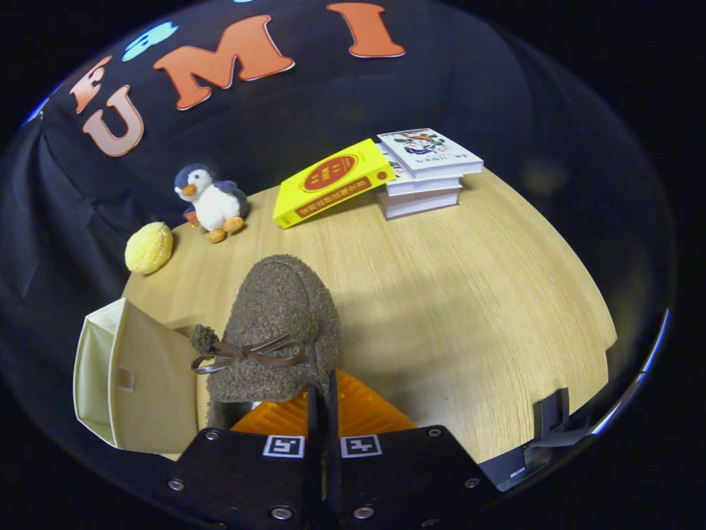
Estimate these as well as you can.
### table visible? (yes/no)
yes

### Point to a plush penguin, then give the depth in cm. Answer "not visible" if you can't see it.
(212,199), 48.6 centimetres

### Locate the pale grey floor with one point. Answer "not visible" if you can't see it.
not visible

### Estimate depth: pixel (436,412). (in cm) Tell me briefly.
Maybe 22.6 centimetres.

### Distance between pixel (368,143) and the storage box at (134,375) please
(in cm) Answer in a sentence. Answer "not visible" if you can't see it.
I'd say 65.6 centimetres.

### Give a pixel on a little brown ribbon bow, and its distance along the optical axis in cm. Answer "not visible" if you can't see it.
(245,353), 11.8 centimetres

